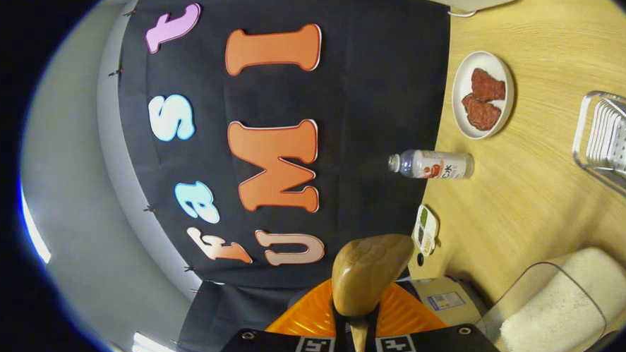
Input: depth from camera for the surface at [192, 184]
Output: 828 mm
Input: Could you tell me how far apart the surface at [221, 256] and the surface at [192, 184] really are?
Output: 469 mm
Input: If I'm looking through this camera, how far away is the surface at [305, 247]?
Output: 941 mm
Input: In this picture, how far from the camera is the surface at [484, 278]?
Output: 322 mm
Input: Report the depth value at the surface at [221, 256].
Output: 1036 mm
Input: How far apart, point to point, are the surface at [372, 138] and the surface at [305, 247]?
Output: 602 mm
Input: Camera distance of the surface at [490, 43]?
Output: 267 mm
